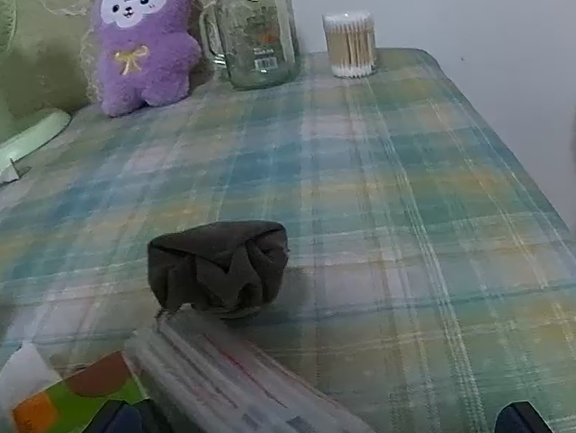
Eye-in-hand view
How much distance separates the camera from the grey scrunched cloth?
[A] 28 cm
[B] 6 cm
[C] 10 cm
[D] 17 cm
[D] 17 cm
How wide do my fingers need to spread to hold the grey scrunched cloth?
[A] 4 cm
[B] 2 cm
[A] 4 cm
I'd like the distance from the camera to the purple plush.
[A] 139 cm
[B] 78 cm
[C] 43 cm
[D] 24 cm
[C] 43 cm
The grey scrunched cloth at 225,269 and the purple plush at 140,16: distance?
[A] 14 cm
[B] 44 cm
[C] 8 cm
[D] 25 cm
[B] 44 cm
